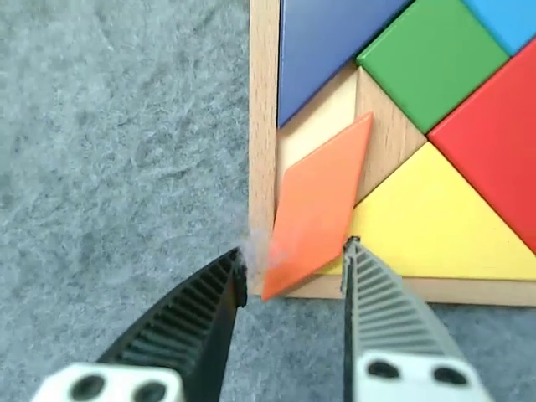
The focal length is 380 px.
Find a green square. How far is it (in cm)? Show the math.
Position in the image: (431, 55)
Opposite edges: (397, 18), (468, 97)
Size in the image = √((468 - 397)² + (97 - 18)²) = 106 px
Actual size ≈ 3.5 cm
Distance = focal length · actual size / size in the image = 380 · 3.5 / 106 = 12.5 cm
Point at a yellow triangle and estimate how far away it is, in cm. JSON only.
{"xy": [427, 234], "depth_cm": 13.6}
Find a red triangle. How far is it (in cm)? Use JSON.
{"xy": [494, 167], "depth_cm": 12.9}
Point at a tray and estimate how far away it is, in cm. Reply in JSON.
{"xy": [262, 100], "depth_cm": 13.4}
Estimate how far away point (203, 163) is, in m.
0.147
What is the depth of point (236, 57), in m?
0.140
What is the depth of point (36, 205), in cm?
15.5
